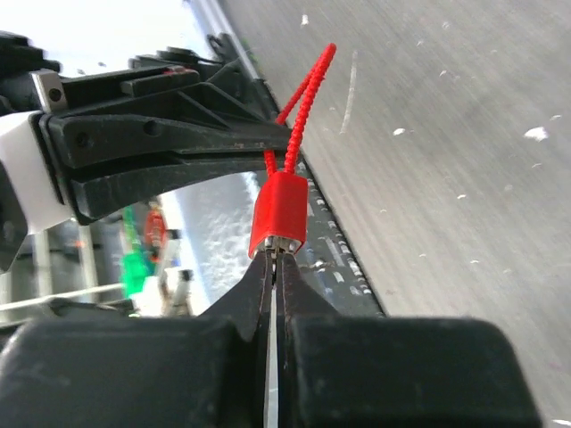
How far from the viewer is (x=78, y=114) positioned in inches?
6.47

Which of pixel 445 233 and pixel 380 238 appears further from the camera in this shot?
pixel 380 238

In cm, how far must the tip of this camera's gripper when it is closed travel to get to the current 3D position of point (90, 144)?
10.5

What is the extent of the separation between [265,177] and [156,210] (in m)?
0.69

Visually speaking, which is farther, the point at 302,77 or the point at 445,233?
the point at 302,77

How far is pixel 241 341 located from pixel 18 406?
2.2 centimetres

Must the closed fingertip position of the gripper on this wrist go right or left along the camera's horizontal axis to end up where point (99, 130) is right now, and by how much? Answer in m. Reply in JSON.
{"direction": "left", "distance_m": 0.085}

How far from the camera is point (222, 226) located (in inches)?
25.59

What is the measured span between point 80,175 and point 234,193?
419 mm

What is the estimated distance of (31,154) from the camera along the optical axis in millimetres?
171

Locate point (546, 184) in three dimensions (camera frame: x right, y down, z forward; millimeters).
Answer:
(167, -21, 218)

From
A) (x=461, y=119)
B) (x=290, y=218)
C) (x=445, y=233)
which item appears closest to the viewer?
(x=290, y=218)

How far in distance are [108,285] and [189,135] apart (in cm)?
396.6

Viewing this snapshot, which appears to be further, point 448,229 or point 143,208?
point 143,208

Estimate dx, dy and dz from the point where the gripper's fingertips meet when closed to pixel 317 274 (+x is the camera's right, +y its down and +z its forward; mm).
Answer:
(46, 50, 275)

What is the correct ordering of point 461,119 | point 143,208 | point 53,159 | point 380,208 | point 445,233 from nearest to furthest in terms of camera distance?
1. point 53,159
2. point 461,119
3. point 445,233
4. point 380,208
5. point 143,208

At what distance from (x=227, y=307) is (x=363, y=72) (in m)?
0.31

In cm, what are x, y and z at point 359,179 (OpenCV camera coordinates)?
(7.9, -3.9, 35.3)

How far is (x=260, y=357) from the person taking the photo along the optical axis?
0.190 ft

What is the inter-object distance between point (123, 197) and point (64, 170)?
0.099 feet

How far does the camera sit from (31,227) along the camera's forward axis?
179 mm

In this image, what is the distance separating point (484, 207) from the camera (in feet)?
0.82

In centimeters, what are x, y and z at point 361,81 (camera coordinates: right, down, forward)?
(7.8, -13.1, 33.6)

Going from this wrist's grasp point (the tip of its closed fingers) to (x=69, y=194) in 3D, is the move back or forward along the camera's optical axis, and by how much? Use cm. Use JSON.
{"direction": "forward", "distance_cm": 3.1}

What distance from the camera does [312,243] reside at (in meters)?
0.43

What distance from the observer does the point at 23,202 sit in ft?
0.57

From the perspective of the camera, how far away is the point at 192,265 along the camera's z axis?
2.721ft
